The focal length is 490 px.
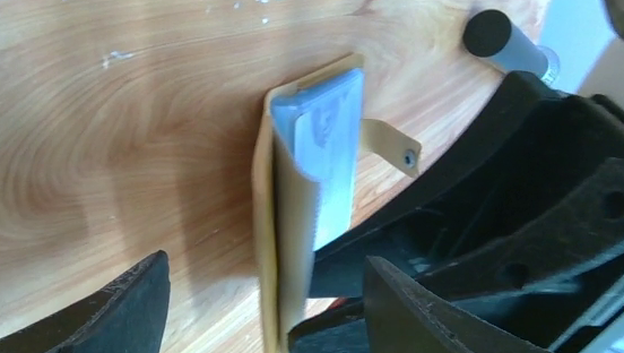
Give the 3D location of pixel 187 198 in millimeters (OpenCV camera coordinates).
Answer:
(-49, 9, 185)

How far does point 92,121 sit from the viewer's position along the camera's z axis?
14.0 centimetres

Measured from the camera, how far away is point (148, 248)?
176mm

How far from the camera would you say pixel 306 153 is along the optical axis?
0.720ft

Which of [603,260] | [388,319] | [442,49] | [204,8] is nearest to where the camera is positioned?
[388,319]

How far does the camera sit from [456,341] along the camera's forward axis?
8.4cm

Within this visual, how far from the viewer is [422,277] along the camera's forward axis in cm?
16.5

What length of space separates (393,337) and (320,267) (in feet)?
0.26

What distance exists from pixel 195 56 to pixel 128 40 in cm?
2.9

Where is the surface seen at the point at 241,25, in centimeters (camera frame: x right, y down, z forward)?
(-2.7, -5.6, 18.2)

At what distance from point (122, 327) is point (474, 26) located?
37.6cm

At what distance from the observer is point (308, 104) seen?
0.21 m

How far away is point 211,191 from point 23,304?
0.08 m

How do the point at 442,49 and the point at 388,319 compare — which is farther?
the point at 442,49

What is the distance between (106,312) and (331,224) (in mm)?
182

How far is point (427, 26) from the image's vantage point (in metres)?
0.34

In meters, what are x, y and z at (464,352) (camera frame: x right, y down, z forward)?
(0.024, 0.028, 0.079)

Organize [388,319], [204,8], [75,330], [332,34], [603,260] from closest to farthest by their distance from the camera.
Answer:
1. [75,330]
2. [388,319]
3. [603,260]
4. [204,8]
5. [332,34]

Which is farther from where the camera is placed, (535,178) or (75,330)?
(535,178)

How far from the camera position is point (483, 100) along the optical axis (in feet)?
1.76

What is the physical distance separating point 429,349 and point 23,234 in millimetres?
112

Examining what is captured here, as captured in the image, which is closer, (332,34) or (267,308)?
(267,308)

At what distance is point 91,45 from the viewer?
0.434 feet
